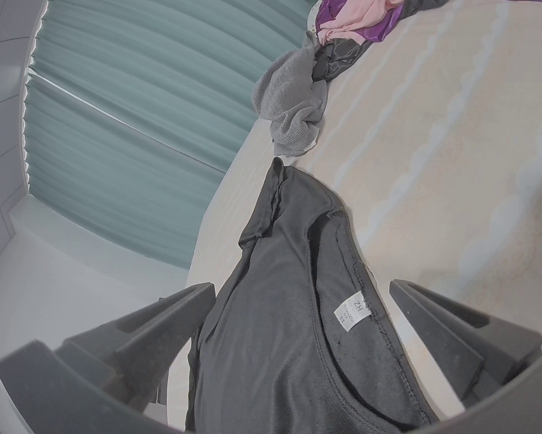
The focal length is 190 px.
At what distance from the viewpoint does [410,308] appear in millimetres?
67

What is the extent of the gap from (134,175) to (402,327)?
213.5 cm

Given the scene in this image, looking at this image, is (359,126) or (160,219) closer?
(359,126)

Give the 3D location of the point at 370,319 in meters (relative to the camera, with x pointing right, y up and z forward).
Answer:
(0.068, -0.075, 0.119)

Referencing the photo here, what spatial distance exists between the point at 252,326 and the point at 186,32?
5.584 feet

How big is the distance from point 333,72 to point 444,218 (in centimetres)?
36.2

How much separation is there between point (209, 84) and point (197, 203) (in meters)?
1.120

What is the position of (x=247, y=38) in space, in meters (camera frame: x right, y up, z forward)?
(-0.216, 1.245, 1.020)

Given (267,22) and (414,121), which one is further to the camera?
(267,22)

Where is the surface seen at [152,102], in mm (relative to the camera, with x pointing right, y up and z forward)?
(-984, 864, 1258)

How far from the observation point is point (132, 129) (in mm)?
1371

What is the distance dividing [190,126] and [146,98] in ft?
1.425

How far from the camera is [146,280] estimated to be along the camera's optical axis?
2.210 meters

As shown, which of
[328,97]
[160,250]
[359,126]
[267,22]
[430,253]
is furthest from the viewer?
[160,250]

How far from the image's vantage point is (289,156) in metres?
0.356

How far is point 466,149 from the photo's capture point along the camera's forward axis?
0.084 m

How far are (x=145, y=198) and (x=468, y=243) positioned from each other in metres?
2.248

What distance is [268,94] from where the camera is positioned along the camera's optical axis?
0.316m

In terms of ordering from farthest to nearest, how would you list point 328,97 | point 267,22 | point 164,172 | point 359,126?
point 164,172 > point 267,22 > point 328,97 > point 359,126

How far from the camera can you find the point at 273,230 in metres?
0.293

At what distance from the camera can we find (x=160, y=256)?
2.408m

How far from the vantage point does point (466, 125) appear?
0.276ft
